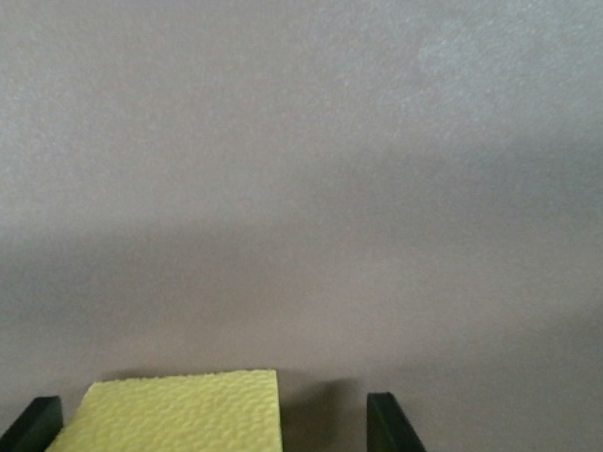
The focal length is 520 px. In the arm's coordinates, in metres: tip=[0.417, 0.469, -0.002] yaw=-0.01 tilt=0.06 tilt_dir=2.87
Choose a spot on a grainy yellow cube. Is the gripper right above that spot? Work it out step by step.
Grainy yellow cube: at (163, 450)
Where the gripper would land: (217, 400)
Offset right in the picture ≈ -0.008 m
Offset up in the picture ≈ 0.007 m (measured in the arm's xy plane; from this camera angle, the point appears below the landing spot)
Picture right, in the arm's axes = (cos(yaw), sin(yaw)) = (cos(-0.01), sin(-0.01)) = (1.000, -0.010)
Picture up, in the arm's axes = (-sin(yaw), cos(yaw)) = (0.010, 1.000)
Move = offset right × picture right + offset up × picture up = -0.008 × (1.000, -0.010) + 0.007 × (0.010, 1.000) = (-0.008, 0.007) m
New position = tip + move = (0.417, 0.469) + (-0.008, 0.007) = (0.409, 0.476) m
Distance to move = √((-0.008)² + 0.007²) = 0.011 m
Lined up (within 0.02 m)? 0.011 < 0.02, so yes
